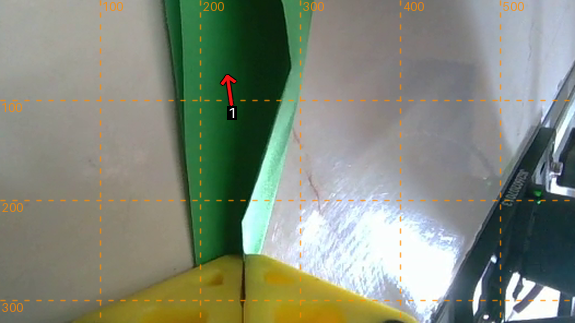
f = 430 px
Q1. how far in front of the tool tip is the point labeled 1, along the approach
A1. About 12 millimetres

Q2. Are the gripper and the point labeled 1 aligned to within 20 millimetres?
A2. No

